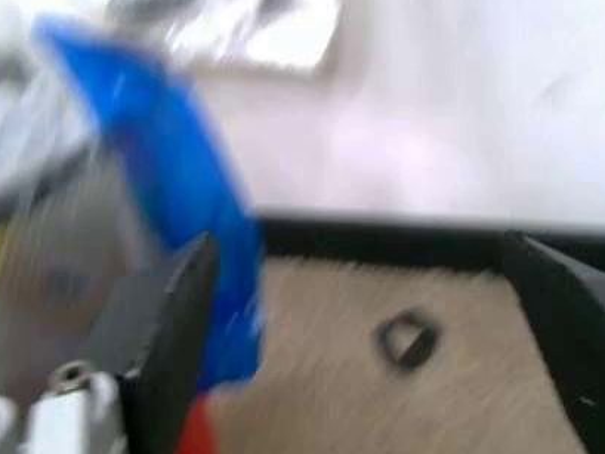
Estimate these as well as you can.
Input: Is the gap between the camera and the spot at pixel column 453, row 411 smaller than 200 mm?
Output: No
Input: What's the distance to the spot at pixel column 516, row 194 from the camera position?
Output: About 477 mm
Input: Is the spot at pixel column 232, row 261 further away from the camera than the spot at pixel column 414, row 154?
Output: No
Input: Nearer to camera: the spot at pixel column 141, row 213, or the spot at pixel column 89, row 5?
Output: The spot at pixel column 141, row 213
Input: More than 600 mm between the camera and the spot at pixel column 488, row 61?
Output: No
